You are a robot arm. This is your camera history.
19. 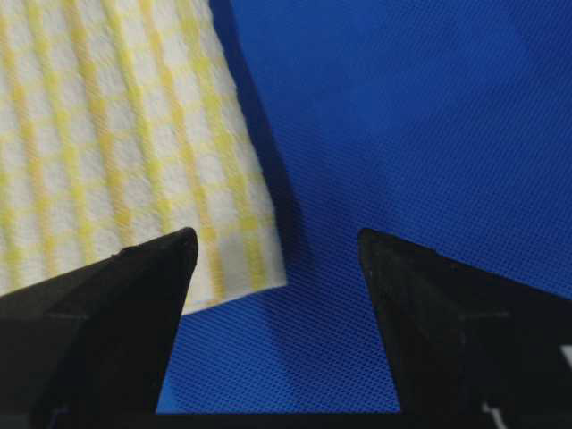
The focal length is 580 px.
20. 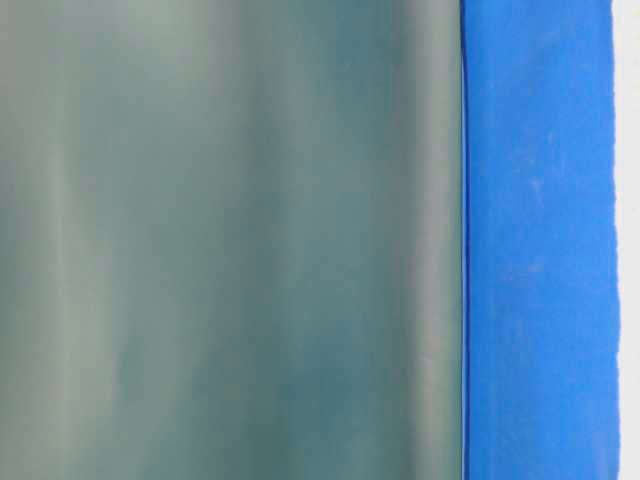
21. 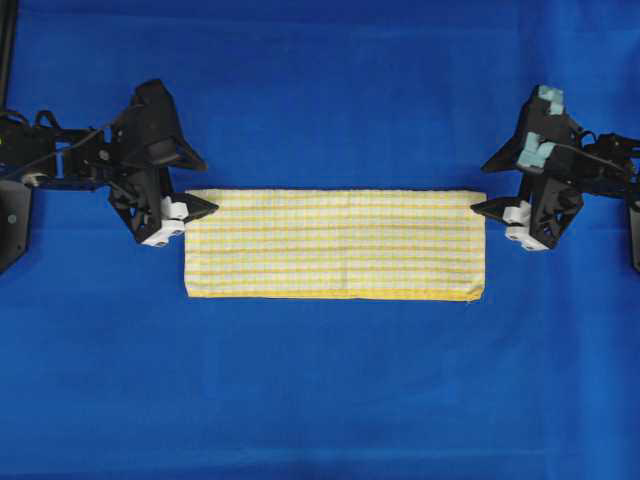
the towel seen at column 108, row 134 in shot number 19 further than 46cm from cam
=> No
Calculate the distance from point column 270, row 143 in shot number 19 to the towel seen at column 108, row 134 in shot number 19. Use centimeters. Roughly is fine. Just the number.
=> 5
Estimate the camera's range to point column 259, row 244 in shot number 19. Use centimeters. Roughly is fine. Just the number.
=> 18
